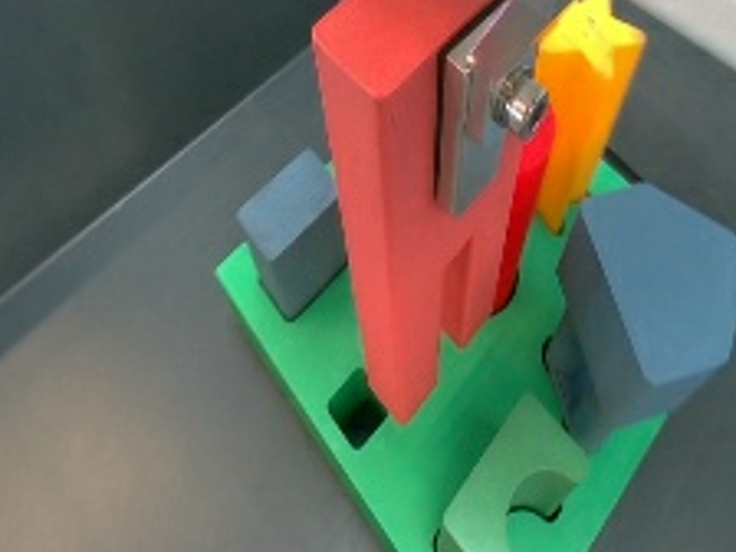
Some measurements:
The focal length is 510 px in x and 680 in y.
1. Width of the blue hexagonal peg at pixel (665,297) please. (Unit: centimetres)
6 cm.
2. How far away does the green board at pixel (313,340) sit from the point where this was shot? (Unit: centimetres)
30 cm.
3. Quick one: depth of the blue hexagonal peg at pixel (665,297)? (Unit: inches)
8 in.
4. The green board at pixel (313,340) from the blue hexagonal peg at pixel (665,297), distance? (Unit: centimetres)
18 cm.
